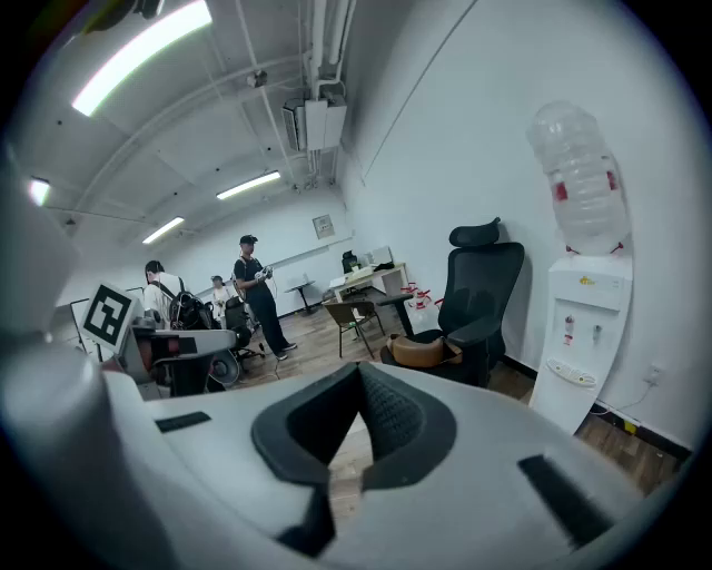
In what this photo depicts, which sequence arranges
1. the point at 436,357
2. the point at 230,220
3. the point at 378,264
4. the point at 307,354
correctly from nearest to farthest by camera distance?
the point at 436,357
the point at 307,354
the point at 378,264
the point at 230,220

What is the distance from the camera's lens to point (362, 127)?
1789 millimetres

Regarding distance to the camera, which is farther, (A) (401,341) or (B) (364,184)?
(B) (364,184)

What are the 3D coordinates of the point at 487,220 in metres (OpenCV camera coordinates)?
(0.778, -0.350, 0.829)

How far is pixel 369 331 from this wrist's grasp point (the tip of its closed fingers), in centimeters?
225.7

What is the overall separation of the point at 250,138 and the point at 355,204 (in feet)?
7.57

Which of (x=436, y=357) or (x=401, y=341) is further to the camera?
(x=401, y=341)

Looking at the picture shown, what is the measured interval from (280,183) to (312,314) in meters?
3.26

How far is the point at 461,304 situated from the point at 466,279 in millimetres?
157

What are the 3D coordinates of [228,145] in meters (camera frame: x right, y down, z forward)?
(-2.110, -2.194, 1.885)

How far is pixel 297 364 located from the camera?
1921 millimetres

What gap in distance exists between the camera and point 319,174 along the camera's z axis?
11.835 feet

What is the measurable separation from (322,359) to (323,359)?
0.062 feet

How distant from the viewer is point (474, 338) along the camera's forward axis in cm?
44.8

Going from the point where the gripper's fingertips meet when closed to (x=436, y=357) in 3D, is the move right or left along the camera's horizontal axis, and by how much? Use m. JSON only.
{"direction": "right", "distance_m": 0.383}

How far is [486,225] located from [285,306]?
4386 millimetres

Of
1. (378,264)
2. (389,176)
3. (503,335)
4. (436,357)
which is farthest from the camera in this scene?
(378,264)

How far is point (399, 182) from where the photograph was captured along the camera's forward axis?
1571mm

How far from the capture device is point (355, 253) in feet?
14.52

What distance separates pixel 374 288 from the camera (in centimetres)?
434.2

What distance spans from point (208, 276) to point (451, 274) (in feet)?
17.57

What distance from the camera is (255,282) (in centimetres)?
197.6

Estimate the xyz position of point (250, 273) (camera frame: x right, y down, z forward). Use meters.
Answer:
(-1.408, -0.082, 1.995)

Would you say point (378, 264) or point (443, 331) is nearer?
point (443, 331)

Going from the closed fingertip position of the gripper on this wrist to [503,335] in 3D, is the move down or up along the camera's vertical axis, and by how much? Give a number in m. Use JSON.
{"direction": "down", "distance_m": 0.317}

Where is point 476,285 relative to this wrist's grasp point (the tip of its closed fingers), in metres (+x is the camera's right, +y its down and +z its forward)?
(0.698, -0.018, 0.752)

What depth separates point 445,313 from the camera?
3.416 feet
